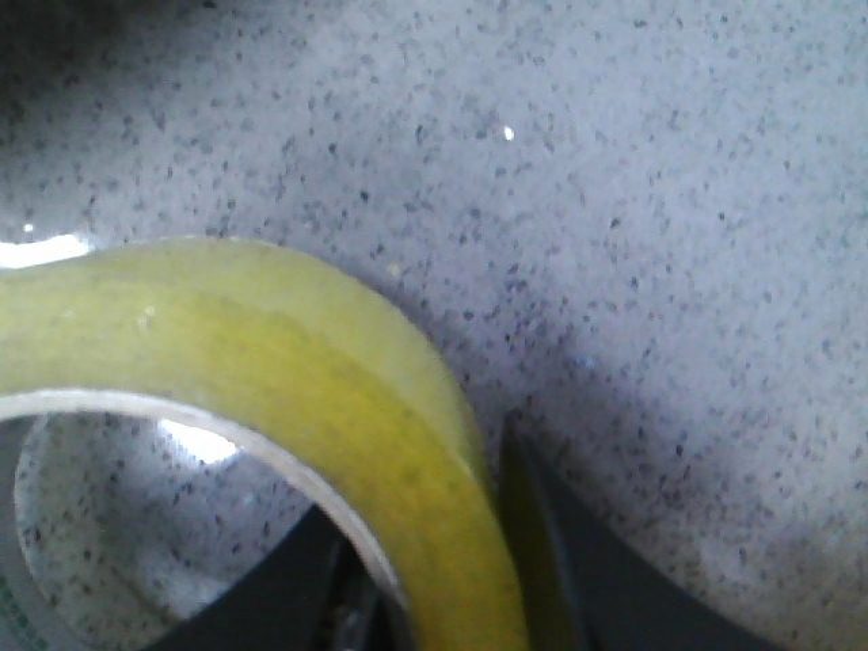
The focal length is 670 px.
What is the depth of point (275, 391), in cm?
7.3
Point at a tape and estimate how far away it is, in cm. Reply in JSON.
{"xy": [248, 342], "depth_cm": 7.4}
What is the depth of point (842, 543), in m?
0.18
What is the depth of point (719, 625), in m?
0.06
